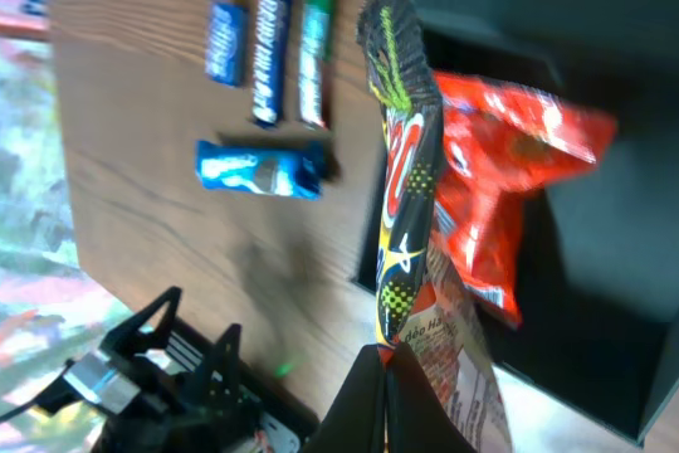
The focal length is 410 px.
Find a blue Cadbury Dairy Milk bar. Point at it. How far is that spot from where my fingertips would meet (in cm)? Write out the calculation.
Where the fingertips would meet: pixel (378, 374), depth ~ 9.5 cm
Blue Cadbury Dairy Milk bar: pixel (228, 38), depth ~ 40.0 cm
Ahead = object depth - fingertip depth = 40.0 - 9.5 = 30.5 cm
Right of the fingertips ~ -14.9 cm
Down from the fingertips ~ -21.8 cm
Total distance = sqrt(ahead**2 + right**2 + down**2) = sqrt(30.5**2 + (-14.9)**2 + (-21.8)**2) = 40.3 cm
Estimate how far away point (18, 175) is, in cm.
91.2
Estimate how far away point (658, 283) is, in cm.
25.9
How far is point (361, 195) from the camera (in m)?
0.378
